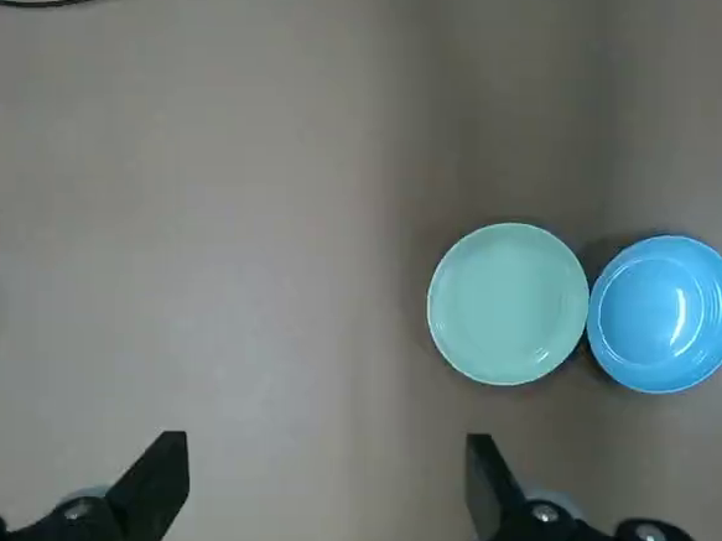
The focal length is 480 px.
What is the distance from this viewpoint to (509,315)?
1.982 ft

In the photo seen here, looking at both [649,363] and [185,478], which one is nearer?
[185,478]

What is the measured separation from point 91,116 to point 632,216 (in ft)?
2.238

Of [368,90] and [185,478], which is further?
[368,90]

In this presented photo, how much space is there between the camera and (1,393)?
59.2 centimetres

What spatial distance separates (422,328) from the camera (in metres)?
0.611

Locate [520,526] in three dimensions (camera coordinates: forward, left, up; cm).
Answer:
(9.1, -3.1, -5.0)

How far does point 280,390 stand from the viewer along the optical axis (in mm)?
606

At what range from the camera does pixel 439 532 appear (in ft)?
2.057

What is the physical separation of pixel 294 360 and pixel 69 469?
32.4 cm

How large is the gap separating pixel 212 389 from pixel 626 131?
0.614m

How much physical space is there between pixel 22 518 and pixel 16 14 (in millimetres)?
626

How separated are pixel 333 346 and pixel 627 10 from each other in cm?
54.9

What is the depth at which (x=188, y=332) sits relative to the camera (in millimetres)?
597

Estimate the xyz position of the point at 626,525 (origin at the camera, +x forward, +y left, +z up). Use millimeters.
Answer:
(93, -52, -50)

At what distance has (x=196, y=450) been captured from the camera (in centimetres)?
60.7

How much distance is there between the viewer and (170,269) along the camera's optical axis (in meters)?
0.592

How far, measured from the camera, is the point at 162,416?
60.2cm

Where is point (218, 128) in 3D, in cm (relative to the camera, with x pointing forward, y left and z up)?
(58.5, 17.3, 17.3)

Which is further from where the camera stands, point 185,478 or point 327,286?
point 327,286

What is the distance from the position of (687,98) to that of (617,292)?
0.847 feet
